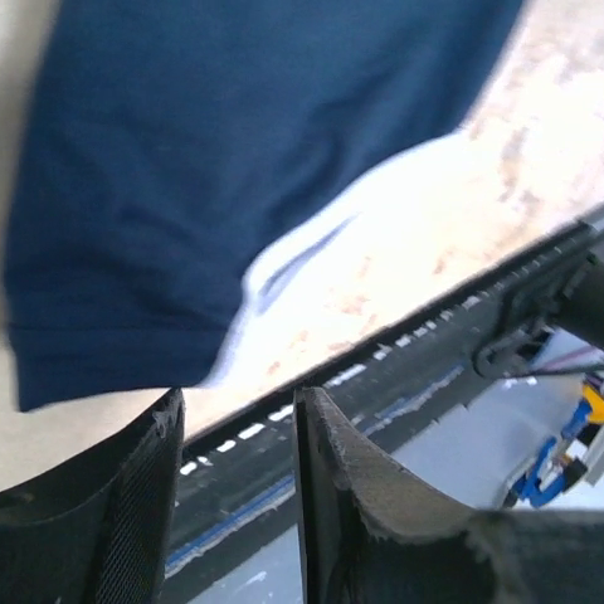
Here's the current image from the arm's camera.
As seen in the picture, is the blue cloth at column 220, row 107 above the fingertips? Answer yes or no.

Yes.

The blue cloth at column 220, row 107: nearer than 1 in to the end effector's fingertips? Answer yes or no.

No.

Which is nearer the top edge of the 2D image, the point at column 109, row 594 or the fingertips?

The fingertips.

